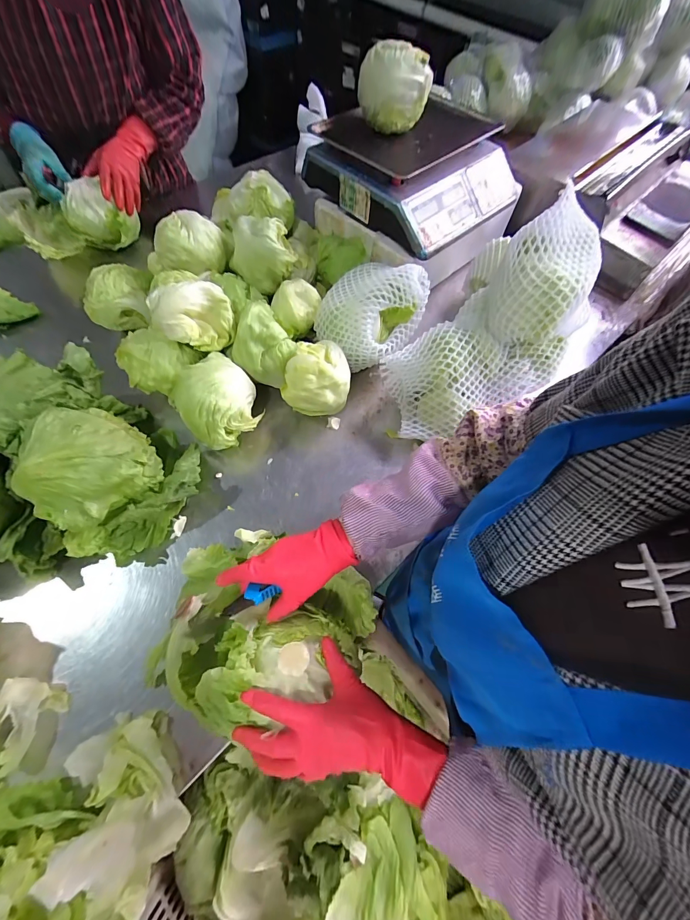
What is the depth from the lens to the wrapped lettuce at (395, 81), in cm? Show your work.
Edge pixels: (395, 39), (395, 134)
Real size parallel to the image plane ~ 18.9 cm
Size in the image = 134 - 39 = 95 px
Focal length ~ 350 px
Distance from the camera = focal length * real size / size in the image = 350 * 18.9 / 95 = 69.6 cm
